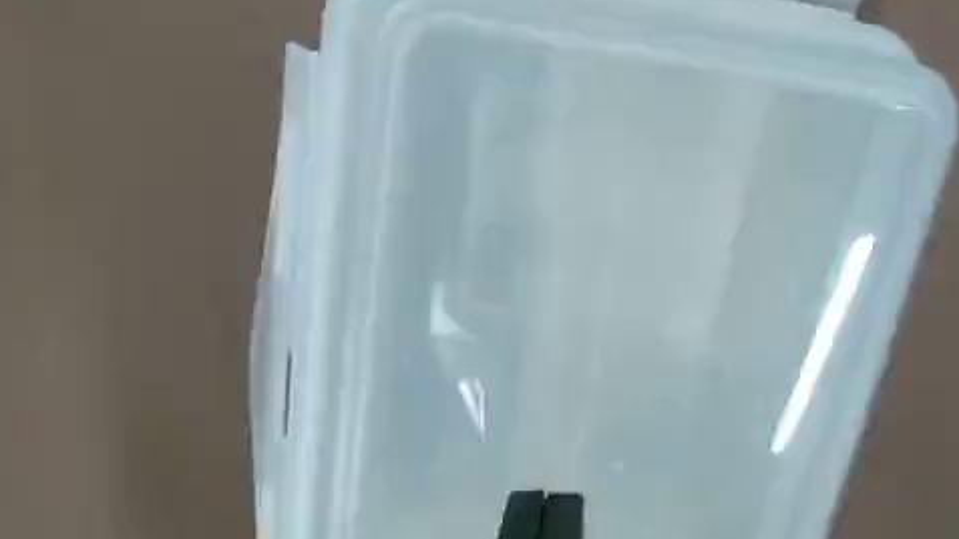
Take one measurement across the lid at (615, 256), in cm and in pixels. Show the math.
True size: about 19.2 cm
Opposite edges: (273, 214), (903, 292)
Apparent size = sqrt((903 - 273)^2 + (292 - 214)^2) = 635 px
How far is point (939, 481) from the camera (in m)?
0.370
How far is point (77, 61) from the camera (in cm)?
29.5
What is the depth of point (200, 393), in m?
0.341
